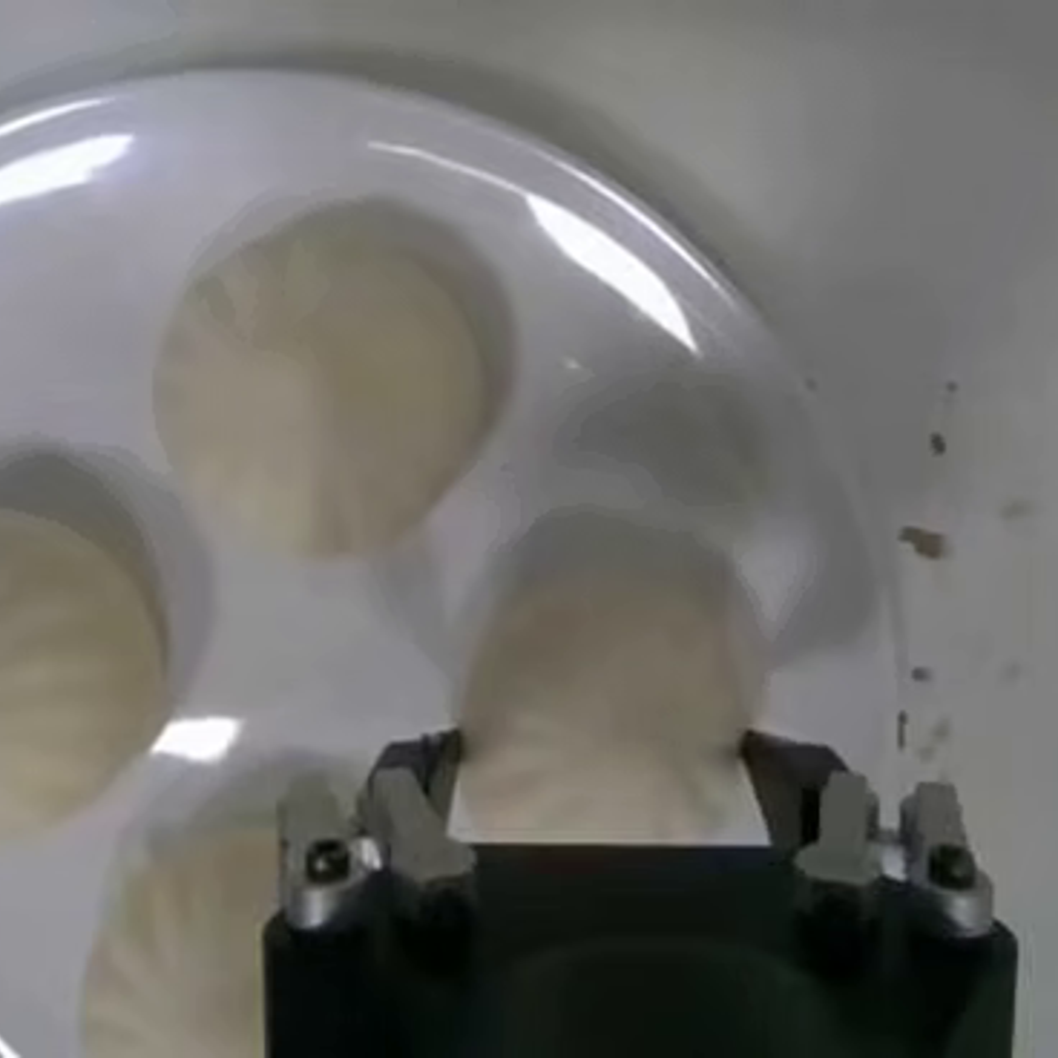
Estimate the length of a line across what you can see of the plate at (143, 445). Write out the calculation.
Actual span ≈ 17.6 cm
Edge pixels: (28, 111), (266, 798)
Span in pixels = √((266 − 28)² + (798 − 111)²) = 727 px
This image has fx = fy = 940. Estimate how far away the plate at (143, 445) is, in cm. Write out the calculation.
Distance from the camera = focal length × actual span / span in pixels = 940 × 17.6 / 727 = 22.8 cm
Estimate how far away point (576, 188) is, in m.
0.233
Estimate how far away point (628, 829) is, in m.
0.228
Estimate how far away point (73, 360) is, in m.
0.234
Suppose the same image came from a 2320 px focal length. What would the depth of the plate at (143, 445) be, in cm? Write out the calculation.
Distance from the camera = focal length × actual span / span in pixels = 2320 × 17.6 / 727 = 56.2 cm
